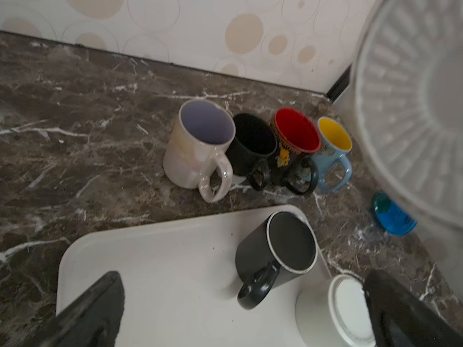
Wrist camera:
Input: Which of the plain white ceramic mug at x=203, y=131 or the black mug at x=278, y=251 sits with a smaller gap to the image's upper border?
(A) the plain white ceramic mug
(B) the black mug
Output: A
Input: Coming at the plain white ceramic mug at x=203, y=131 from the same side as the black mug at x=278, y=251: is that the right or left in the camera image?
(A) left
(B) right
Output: B
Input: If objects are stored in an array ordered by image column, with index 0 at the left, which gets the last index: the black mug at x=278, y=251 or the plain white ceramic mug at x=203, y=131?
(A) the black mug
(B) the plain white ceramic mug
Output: A
